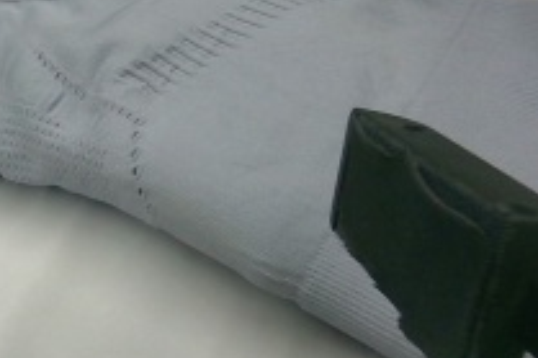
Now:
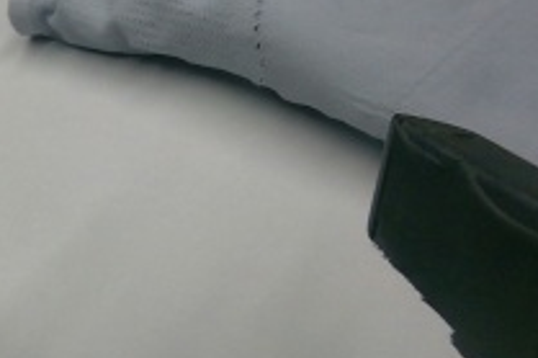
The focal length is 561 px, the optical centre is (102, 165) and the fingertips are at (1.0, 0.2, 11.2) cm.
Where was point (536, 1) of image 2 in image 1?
[443, 85]
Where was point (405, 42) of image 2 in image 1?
[305, 179]
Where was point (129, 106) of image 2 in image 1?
[15, 249]
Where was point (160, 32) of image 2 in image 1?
[33, 165]
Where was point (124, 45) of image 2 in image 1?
out of view
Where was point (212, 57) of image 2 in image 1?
[95, 194]
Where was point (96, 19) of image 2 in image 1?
out of view
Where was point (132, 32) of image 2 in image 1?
[2, 165]
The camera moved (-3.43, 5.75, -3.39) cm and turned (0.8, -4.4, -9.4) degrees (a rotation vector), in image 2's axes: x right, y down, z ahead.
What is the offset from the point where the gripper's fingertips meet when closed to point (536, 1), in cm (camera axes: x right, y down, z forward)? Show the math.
Same point in image 1: (443, 85)
Lens distortion: small
Without the rotation = (443, 85) rotated by (-0.8, 4.4, 9.4) degrees = (513, 152)
Parallax in y = 152 - 1 = 151 px
Pixels from centre = 152 - 165 = -13 px
Depth = (focal length * move down - pixels from centre * move ahead) / parallax = (561 * 5.75 - (-13) * (-3.39)) / 151 = (3225.75 - 44.07) / 151 = 3181.68 / 151 = 21.1 cm
Right of the camera ~ 16.5 cm
Down from the camera ~ -6.2 cm
Offset = (right, down, depth) - fingertips = (16.5, -6.2, 21.1) - (1.0, 0.2, 11.2) = (15.5, -6.4, 9.9) cm
Would the fingertips close on that exact spot? no
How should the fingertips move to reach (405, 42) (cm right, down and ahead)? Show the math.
Same point in image 1: (305, 179)
Lens distortion: small
Without the rotation = (305, 179) rotated by (-0.8, 4.4, 9.4) degrees = (349, 225)
Parallax in y = 225 - 42 = 183 px
Pixels from centre = 225 - 165 = 60 px
Depth = (focal length * move down - pixels from centre * move ahead) / parallax = (561 * 5.75 - 60 * (-3.39)) / 183 = (3225.75 - (-203.4)) / 183 = 3429.15 / 183 = 18.7 cm
Right of the camera = (x - centre x) * depth / focal length = (405 - 102) * 18.7 / 561 = 10.1 cm
Down from the camera = (y - centre y) * depth / focal length = (42 - 165) * 18.7 / 561 = -4.1 cm
Offset = (right, down, depth) - fingertips = (10.1, -4.1, 18.7) - (1.0, 0.2, 11.2) = (9.1, -4.3, 7.5) cm
Would the fingertips close on that exact spot? no
